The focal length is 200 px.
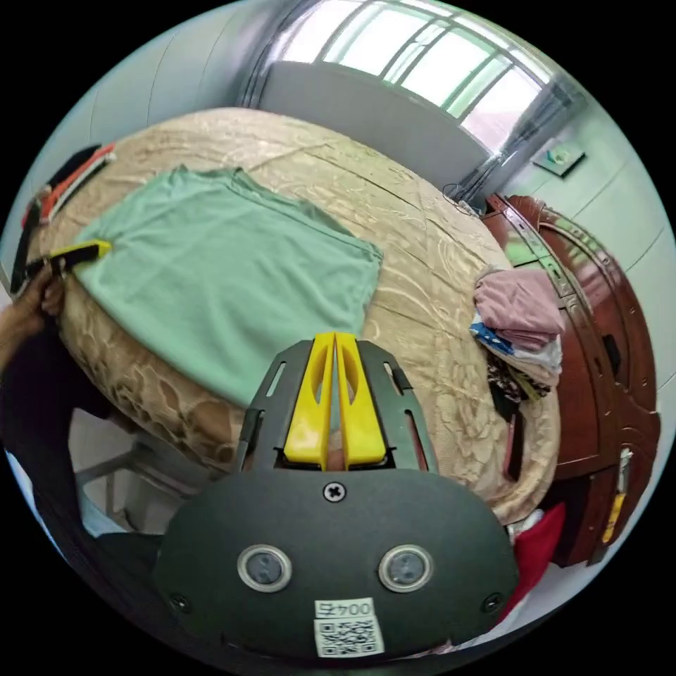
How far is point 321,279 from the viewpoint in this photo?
0.300 m

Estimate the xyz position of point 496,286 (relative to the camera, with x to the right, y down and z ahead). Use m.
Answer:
(0.497, -0.180, 0.494)

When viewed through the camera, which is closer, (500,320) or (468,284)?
(500,320)

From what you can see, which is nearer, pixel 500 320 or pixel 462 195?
pixel 500 320

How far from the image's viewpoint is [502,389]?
0.397 metres

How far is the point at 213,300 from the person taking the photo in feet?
0.738

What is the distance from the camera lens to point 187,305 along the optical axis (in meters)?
0.207

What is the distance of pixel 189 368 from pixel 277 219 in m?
0.325

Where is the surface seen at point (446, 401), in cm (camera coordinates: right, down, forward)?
(19.2, 10.5, 31.7)

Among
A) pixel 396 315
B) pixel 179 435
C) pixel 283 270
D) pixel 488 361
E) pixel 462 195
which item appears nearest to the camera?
pixel 179 435

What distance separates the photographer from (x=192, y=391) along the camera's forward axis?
18.3 cm

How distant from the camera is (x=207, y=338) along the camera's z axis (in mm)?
205

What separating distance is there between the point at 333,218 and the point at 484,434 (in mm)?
580

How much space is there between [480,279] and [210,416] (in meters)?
0.846

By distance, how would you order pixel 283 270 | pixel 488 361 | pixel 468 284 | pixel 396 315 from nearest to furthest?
pixel 283 270 → pixel 396 315 → pixel 488 361 → pixel 468 284

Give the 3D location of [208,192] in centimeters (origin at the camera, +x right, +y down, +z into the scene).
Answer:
(-29.0, -33.0, 29.5)

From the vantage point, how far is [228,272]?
0.822 ft

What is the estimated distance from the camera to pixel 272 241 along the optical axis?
0.309 metres

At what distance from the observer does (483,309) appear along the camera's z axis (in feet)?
1.582

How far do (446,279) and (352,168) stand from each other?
0.614 m

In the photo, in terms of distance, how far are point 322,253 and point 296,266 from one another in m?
0.065

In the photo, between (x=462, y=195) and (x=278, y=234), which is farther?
(x=462, y=195)

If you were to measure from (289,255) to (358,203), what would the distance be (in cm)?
36.8
